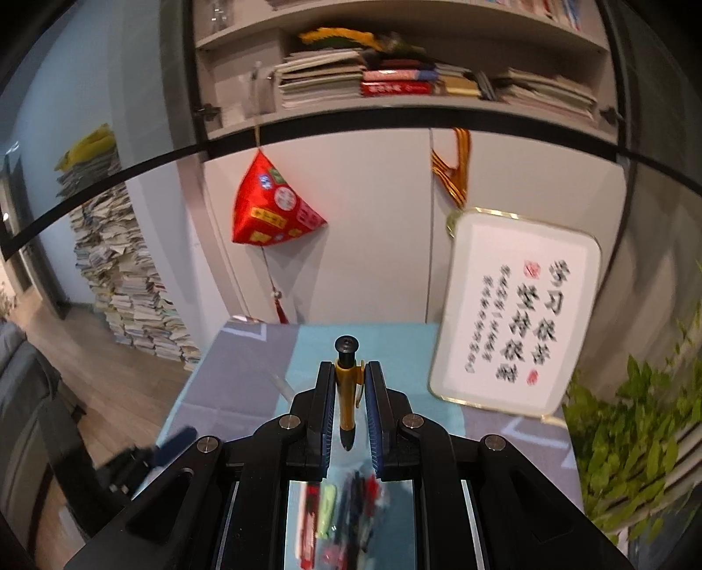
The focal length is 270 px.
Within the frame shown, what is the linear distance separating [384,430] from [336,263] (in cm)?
58.3

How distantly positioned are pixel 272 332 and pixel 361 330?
163 mm

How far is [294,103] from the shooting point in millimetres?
475

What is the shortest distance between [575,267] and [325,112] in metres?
0.507

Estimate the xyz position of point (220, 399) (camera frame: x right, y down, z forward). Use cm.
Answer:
(-19.6, 15.3, 36.0)

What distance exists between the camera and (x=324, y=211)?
564 mm

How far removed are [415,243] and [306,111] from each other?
1.214 feet

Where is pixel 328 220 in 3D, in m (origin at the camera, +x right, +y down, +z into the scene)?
(-0.045, -0.173, 0.576)

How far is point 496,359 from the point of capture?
29.0 centimetres

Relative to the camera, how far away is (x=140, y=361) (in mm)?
1128

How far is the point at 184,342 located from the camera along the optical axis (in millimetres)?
1007

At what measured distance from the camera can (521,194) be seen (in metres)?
0.458

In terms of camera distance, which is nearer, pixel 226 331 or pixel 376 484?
pixel 376 484

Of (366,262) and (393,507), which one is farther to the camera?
(366,262)

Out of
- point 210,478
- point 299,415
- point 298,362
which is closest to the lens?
point 210,478

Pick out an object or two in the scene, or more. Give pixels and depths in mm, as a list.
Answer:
- yellow pen [347,395]: 121 mm

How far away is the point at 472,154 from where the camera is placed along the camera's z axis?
434 millimetres

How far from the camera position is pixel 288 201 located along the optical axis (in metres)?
0.480
